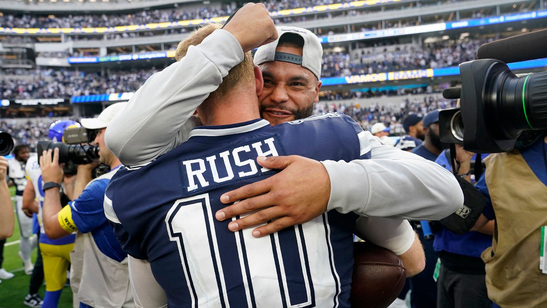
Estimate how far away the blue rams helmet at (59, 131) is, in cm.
414.8
